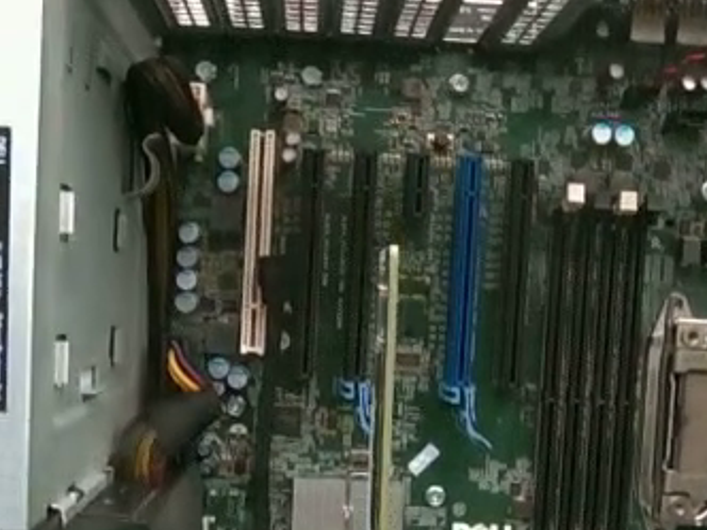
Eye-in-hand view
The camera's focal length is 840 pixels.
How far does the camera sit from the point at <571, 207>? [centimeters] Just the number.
32.9

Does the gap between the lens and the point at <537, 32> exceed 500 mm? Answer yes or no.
No

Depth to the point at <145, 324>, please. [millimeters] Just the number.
324

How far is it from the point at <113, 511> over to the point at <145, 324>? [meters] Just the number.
0.112

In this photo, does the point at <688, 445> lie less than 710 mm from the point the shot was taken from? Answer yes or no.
Yes

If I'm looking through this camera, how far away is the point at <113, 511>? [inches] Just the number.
8.7

